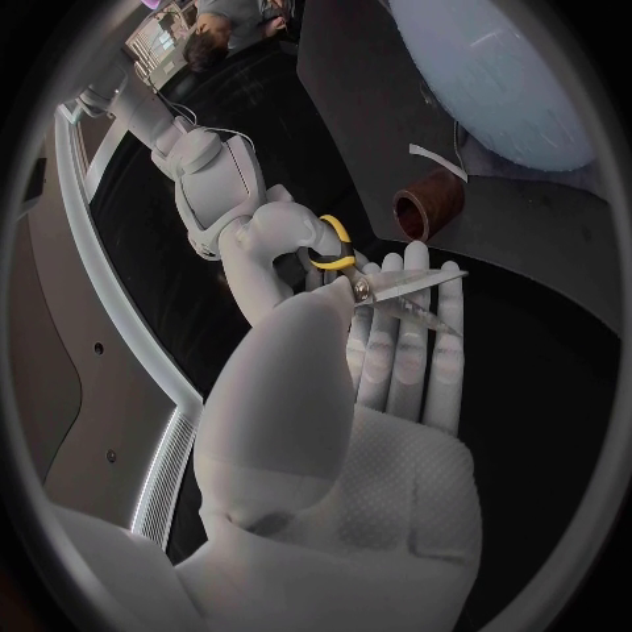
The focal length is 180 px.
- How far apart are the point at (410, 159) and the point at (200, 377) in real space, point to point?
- 1524 millimetres
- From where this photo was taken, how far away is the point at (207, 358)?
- 1125 millimetres
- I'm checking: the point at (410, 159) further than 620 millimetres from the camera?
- no
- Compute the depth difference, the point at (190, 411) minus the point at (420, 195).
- 834 millimetres
